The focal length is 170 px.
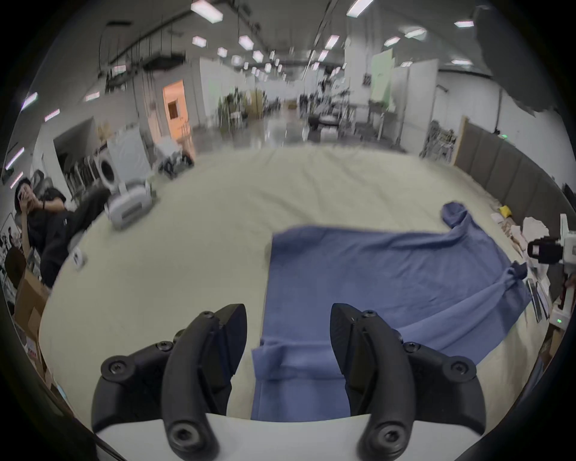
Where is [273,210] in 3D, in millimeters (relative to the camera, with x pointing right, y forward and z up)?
(-32, 375, 46)

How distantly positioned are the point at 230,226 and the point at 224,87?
678.2 cm

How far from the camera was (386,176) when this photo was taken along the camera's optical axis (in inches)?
20.41

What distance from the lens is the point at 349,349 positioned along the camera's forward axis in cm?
7.4

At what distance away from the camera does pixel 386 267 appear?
0.251 m

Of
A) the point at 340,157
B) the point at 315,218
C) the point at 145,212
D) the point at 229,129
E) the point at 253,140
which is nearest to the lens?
the point at 315,218

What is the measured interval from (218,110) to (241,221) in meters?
6.652

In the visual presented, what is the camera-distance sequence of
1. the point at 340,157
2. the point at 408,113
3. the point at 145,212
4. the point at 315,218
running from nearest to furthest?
the point at 315,218
the point at 145,212
the point at 340,157
the point at 408,113

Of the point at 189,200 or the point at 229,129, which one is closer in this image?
the point at 189,200

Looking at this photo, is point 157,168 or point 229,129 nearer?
point 157,168

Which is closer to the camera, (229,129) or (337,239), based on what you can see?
(337,239)

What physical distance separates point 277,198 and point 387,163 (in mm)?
546

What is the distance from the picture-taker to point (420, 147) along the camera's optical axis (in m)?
1.937

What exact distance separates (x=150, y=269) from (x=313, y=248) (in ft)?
1.035

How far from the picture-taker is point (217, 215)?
0.369 metres

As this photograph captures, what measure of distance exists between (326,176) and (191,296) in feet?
1.552

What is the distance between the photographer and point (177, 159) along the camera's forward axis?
2.046 feet

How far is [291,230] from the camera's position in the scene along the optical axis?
295mm

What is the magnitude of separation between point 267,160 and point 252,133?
384.2cm

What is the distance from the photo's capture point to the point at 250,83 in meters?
4.330

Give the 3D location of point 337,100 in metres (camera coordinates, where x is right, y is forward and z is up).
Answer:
(1.114, 2.988, 2.915)

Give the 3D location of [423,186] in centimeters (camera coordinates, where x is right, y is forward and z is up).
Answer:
(49.3, 47.8, 16.1)

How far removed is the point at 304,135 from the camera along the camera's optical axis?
10.714ft
